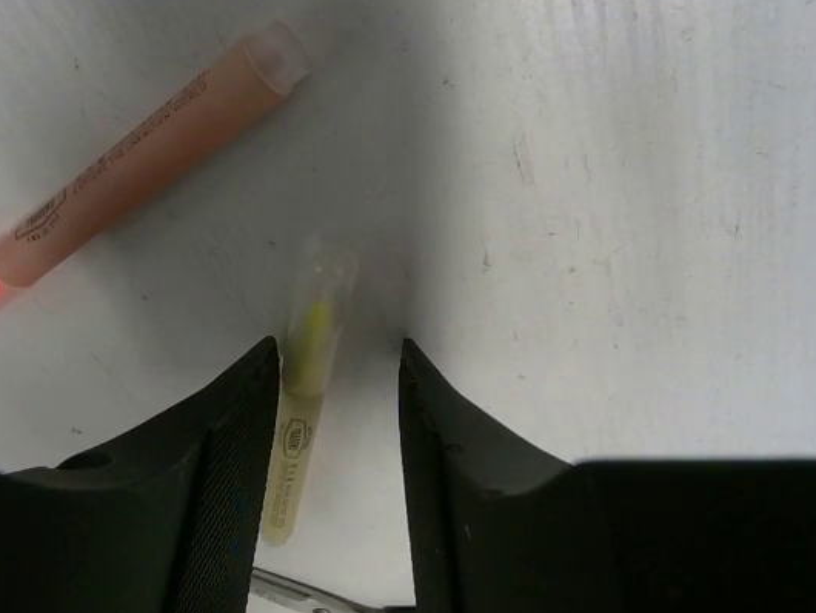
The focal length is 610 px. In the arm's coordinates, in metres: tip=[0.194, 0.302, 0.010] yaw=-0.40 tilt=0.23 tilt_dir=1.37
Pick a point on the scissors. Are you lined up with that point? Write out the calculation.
Scissors: at (342, 612)
Spot straight below the gripper: (336, 353)
Error right in the picture: about -0.002 m
Error up in the picture: about -0.153 m
Picture right, in the arm's axes = (cos(yaw), sin(yaw)) = (cos(-0.40), sin(-0.40)) = (0.921, -0.389)
Picture up, in the arm's axes = (-sin(yaw), cos(yaw)) = (0.389, 0.921)
Move = error right * picture right + error up * picture up = -0.002 * (0.921, -0.389) + (-0.153) * (0.389, 0.921) = (-0.061, -0.140) m
Goal = tip + move = (0.194, 0.302) + (-0.061, -0.140) = (0.133, 0.162) m
Length of the move = sqrt((-0.061)^2 + (-0.140)^2) = 0.153 m
Lined up (within 0.02 m)? 0.153 >= 0.02, so no
